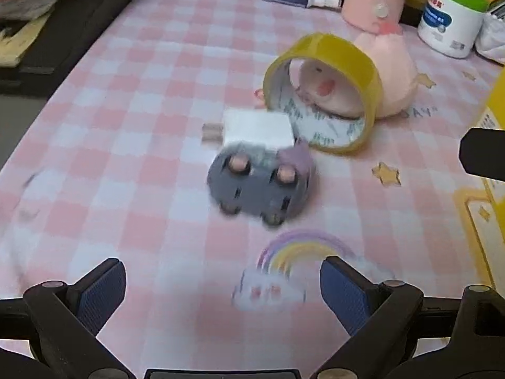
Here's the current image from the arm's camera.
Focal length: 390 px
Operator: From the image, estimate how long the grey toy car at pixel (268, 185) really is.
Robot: 6.4 centimeters.
